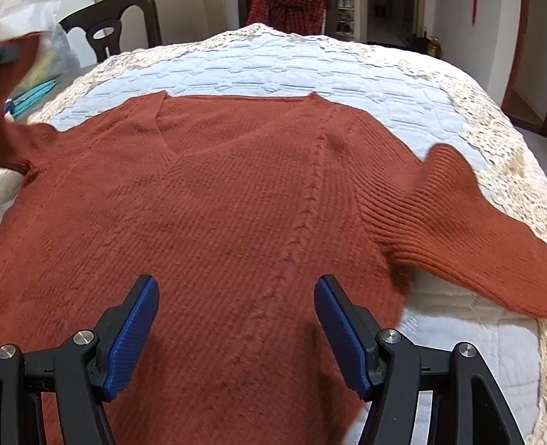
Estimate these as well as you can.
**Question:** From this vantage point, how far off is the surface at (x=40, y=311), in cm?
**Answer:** 12.9 cm

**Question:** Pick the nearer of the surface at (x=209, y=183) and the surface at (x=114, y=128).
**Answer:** the surface at (x=209, y=183)

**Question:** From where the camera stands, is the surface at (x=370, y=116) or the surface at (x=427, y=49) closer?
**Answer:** the surface at (x=370, y=116)

